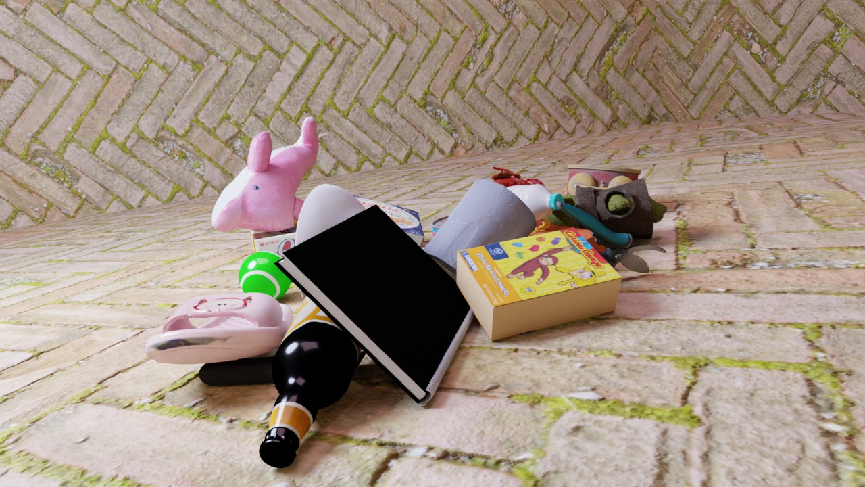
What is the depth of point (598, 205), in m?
0.79
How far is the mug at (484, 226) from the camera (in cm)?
69.0
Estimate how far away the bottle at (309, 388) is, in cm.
46.2
